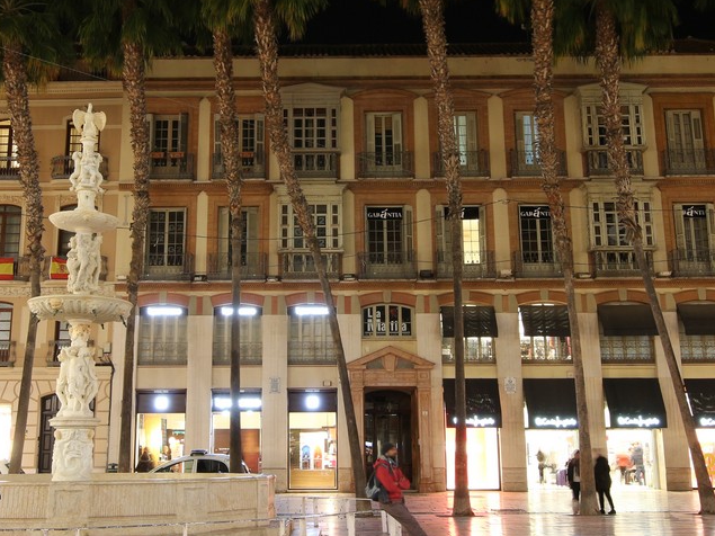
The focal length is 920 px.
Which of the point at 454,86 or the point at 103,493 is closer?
the point at 103,493

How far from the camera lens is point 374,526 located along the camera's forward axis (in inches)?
858

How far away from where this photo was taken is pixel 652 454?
36691 mm

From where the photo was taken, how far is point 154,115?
38.0 meters

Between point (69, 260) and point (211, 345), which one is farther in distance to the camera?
point (211, 345)

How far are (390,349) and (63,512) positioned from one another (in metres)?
22.6

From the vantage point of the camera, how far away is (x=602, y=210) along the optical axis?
3750 centimetres

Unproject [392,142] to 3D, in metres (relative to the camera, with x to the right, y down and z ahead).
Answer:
(1.42, -5.20, 38.18)

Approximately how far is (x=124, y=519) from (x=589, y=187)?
2734cm

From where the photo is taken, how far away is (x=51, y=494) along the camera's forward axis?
46.4 ft

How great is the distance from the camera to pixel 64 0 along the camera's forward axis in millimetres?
29229

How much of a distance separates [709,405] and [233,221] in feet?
64.3

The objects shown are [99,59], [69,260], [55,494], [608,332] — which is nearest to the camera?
[55,494]

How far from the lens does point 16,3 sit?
2821cm

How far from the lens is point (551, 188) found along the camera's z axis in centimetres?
2686

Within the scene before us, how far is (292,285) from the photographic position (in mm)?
36449

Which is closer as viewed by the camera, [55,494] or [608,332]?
[55,494]

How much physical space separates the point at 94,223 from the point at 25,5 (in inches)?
569

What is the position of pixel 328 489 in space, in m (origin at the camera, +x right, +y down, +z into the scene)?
(-1.14, 8.42, 35.46)

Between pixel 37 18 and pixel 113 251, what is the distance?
11280 mm

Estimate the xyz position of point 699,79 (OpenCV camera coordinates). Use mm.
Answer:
(14071, -7789, 38657)

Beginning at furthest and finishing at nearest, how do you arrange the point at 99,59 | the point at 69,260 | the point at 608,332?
the point at 608,332 → the point at 99,59 → the point at 69,260

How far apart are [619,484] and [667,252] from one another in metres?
9.32
